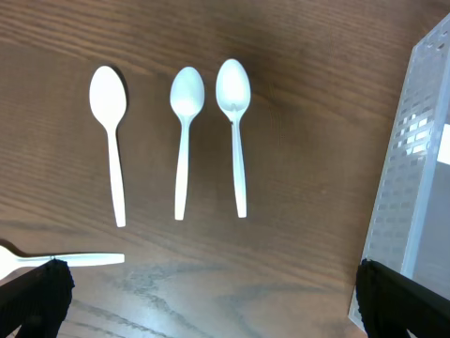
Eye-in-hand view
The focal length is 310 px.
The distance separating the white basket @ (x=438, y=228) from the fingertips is 33.6 cm.
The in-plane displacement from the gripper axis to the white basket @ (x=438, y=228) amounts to 24.5 cm right and 12.7 cm down.
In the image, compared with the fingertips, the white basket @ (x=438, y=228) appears higher.
